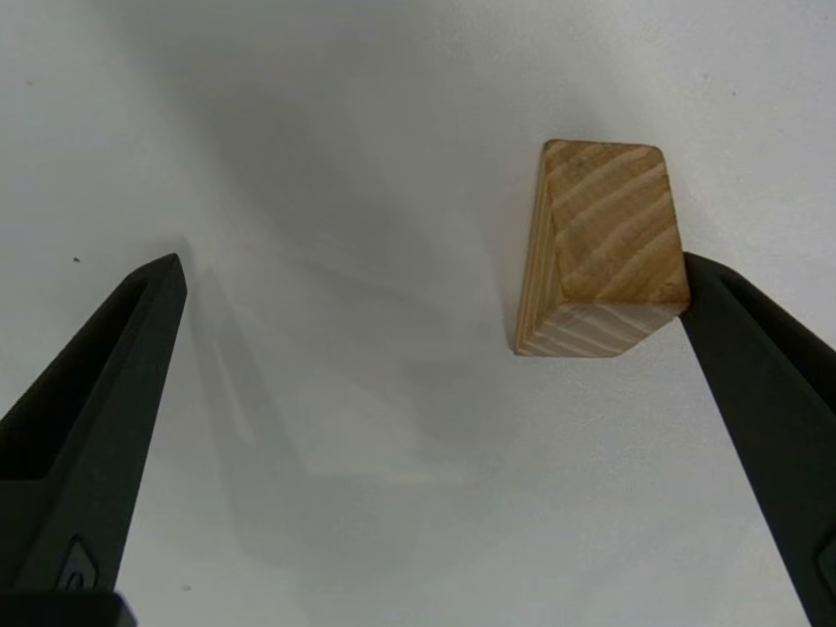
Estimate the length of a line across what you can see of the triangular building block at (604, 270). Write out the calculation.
Actual span ≈ 4.6 cm
Edge pixels: (598, 358), (613, 143)
Span in the image = √((613 - 598)² + (358 - 143)²) = 216 px
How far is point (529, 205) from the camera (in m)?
0.135
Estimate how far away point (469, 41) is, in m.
0.121
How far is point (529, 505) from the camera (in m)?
0.167
